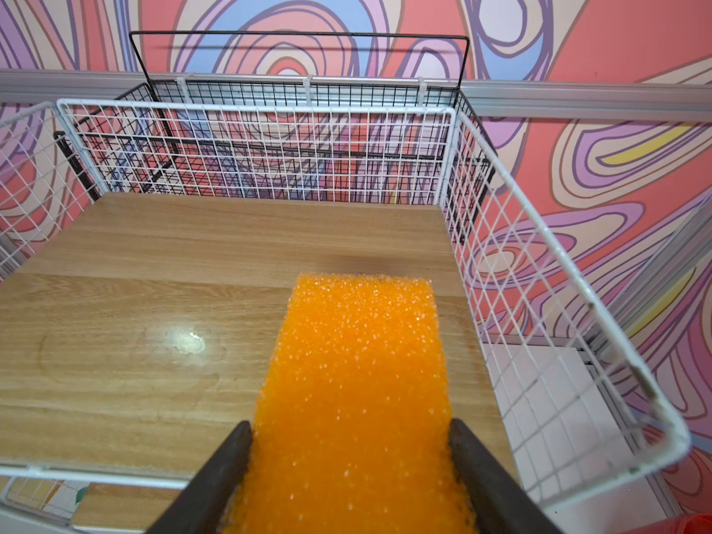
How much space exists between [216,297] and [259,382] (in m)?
0.063

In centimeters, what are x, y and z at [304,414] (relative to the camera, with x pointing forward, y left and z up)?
(10.1, 1.8, -4.7)

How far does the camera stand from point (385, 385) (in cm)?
10.9

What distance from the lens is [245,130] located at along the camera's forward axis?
420 mm

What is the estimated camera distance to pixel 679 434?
0.069 metres

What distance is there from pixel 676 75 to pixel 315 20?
424 mm

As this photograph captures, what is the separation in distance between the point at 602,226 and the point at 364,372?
565mm

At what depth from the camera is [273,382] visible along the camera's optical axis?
0.359 ft

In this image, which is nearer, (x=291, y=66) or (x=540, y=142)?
(x=291, y=66)

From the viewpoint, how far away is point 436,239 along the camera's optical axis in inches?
8.82

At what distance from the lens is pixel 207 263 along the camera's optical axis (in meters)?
0.198

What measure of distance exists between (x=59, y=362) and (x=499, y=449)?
0.696ft

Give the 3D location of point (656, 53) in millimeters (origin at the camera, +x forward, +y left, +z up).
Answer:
(352, -339, 226)

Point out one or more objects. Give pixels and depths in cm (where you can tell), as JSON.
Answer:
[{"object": "shelf", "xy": [253, 110]}, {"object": "black basket", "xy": [300, 60], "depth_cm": 37.3}, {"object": "orange sponge", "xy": [356, 361], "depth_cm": 11.6}]

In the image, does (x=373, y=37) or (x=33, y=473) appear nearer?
(x=33, y=473)

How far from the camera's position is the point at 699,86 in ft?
1.168

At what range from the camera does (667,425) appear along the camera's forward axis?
0.232ft

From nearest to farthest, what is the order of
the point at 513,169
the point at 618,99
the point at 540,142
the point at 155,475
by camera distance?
the point at 155,475 → the point at 618,99 → the point at 540,142 → the point at 513,169
